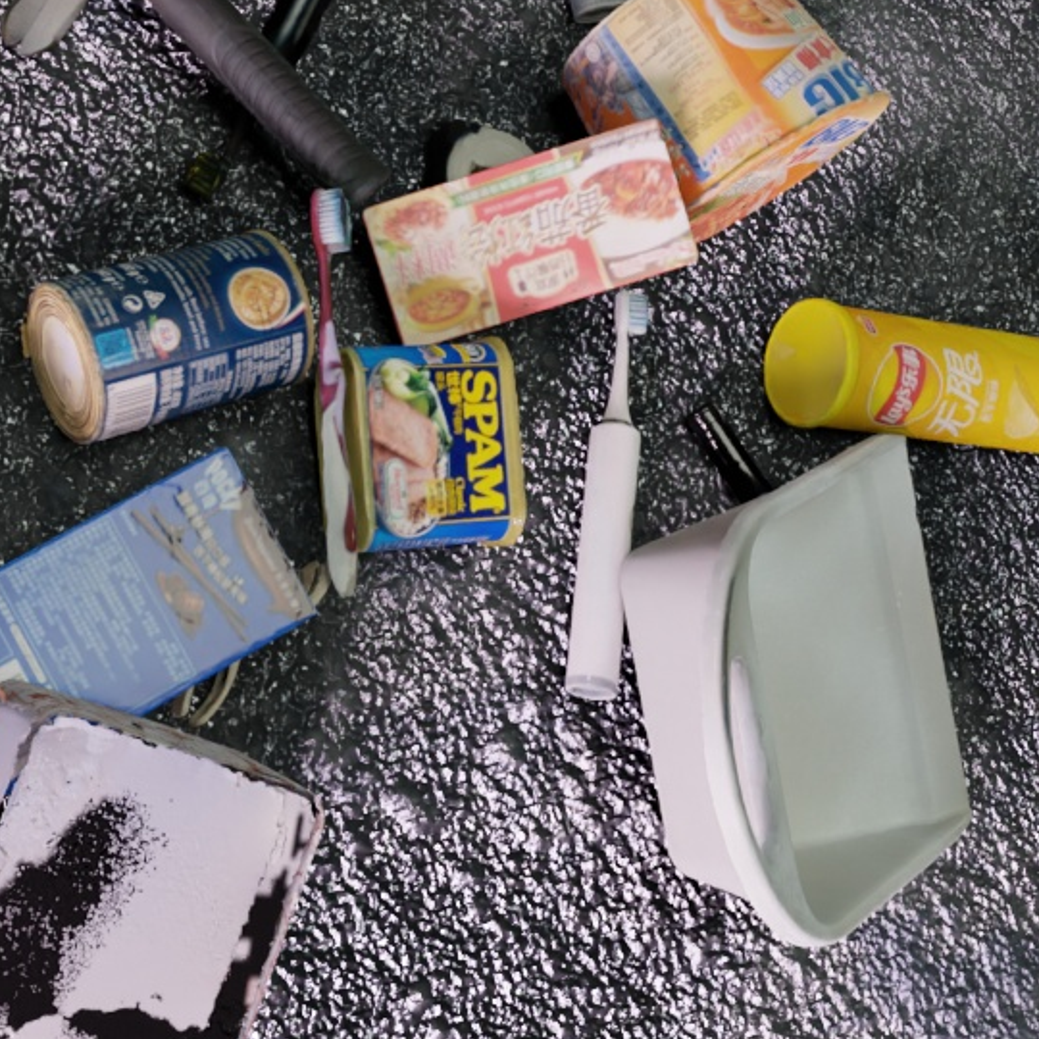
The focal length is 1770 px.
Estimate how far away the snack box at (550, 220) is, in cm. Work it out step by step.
Endpoints: (382, 281), (679, 188)
Real size ≈ 15.4 cm
Apparent size = √((679 - 382)² + (281 - 188)²) = 311 px
Depth = focal length × real size / apparent size = 1770 × 15.4 / 311 = 87.6 cm
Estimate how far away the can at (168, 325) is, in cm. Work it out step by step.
Endpoints: (33, 371), (311, 301)
Real size ≈ 12.9 cm
Apparent size = √((311 - 33)² + (371 - 301)²) = 287 px
Depth = focal length × real size / apparent size = 1770 × 12.9 / 287 = 79.6 cm
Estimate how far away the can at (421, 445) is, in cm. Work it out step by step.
Endpoints: (432, 344), (432, 546)
Real size ≈ 9.7 cm
Apparent size = 546 - 344 = 202 px
Depth = focal length × real size / apparent size = 1770 × 9.7 / 202 = 85.0 cm
